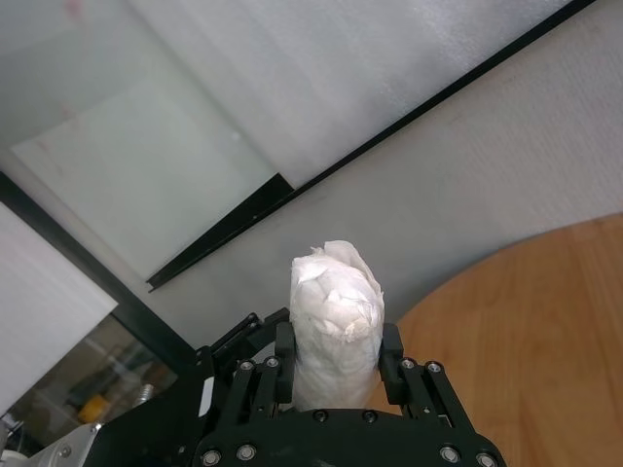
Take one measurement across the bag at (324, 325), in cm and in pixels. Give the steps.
Physical size ≈ 3.5 cm
Edge pixels: (293, 326), (383, 324)
Size in the image = √((383 − 293)² + (326 − 324)²) = 90 px
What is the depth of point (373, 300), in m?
0.143
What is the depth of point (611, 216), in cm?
46.1
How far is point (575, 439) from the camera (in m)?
0.306
